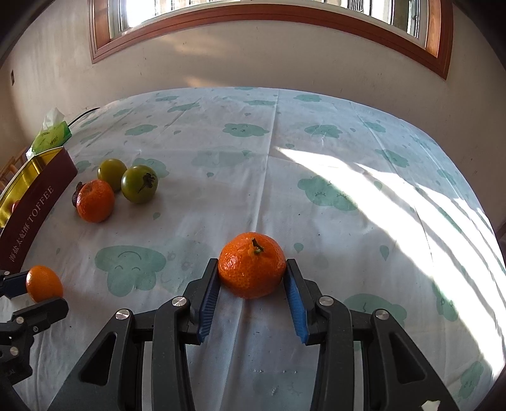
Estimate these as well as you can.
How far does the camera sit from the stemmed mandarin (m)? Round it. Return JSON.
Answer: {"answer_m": 0.10}
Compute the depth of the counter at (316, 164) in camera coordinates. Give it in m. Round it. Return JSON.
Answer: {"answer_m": 0.20}
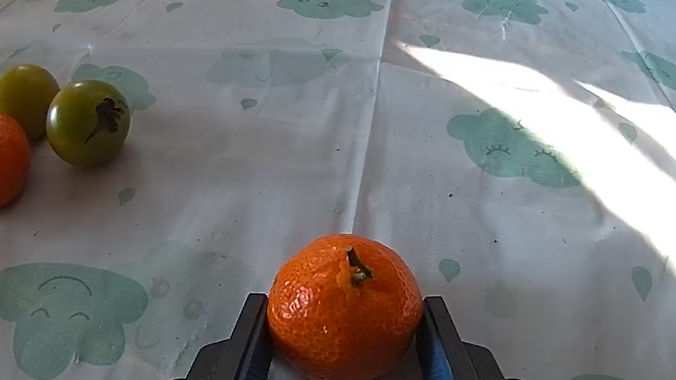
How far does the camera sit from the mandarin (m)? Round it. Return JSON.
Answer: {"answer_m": 0.10}
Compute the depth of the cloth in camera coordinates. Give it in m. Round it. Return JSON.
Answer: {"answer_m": 0.18}
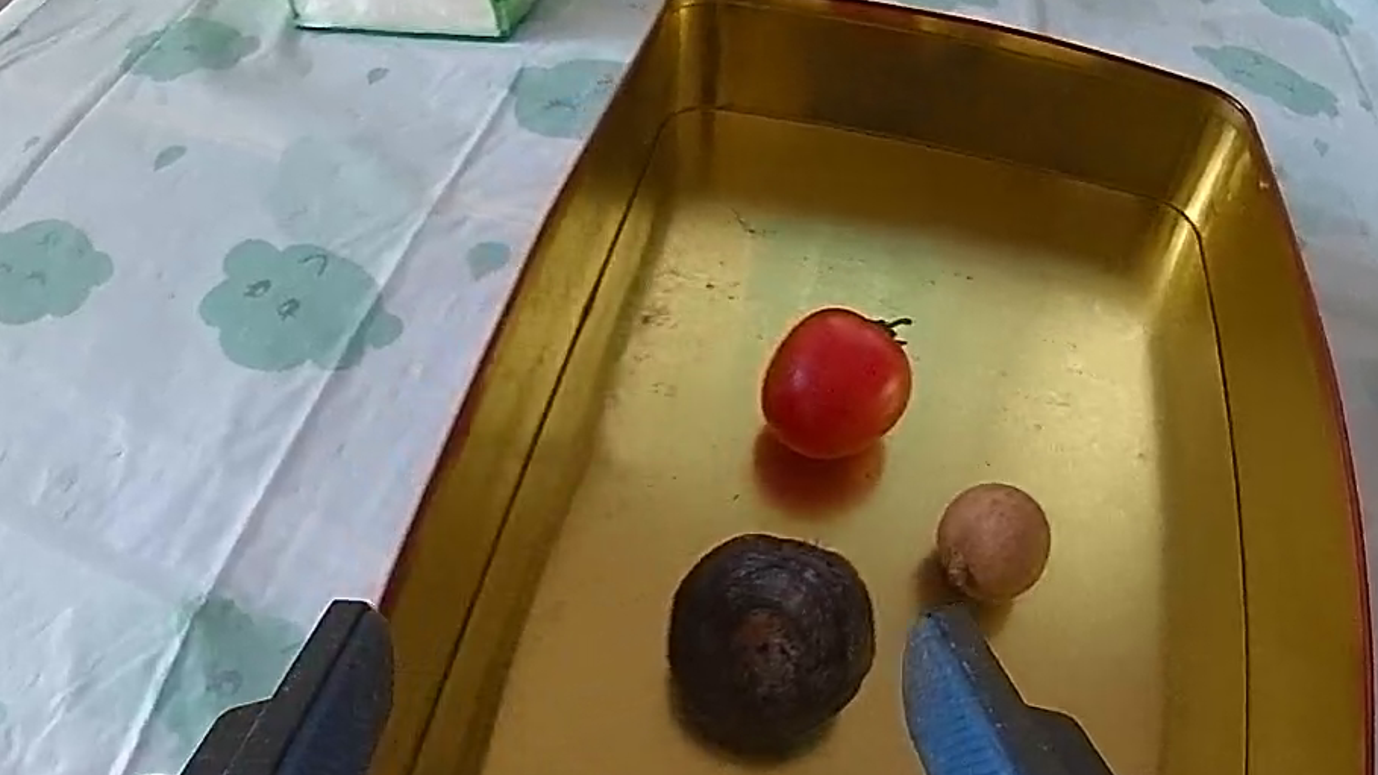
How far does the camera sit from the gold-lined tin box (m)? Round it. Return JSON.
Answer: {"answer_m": 0.17}
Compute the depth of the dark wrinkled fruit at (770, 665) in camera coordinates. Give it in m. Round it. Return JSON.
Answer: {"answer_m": 0.16}
